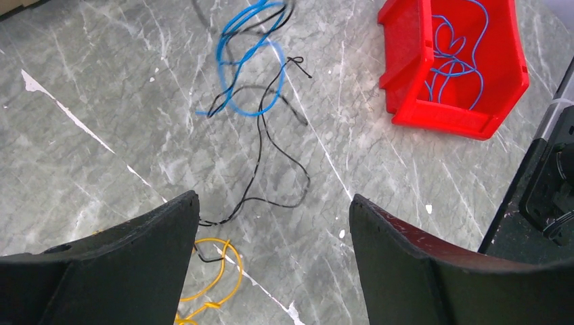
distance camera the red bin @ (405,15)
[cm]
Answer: 30.6
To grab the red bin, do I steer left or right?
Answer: right
